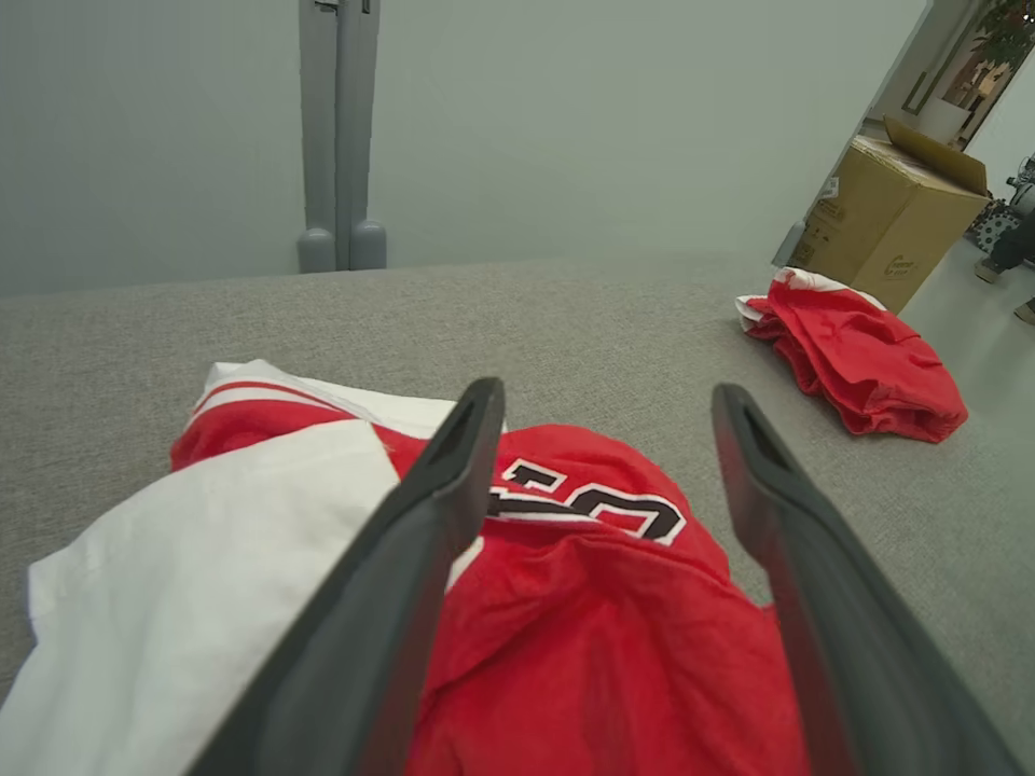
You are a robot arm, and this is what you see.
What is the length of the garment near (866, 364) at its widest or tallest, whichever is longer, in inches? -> around 6.6 inches
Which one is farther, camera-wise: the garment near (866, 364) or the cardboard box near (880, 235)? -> The cardboard box is the more distant one.
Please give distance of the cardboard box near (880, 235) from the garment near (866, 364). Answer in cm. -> Straight line: 80.2 centimetres.
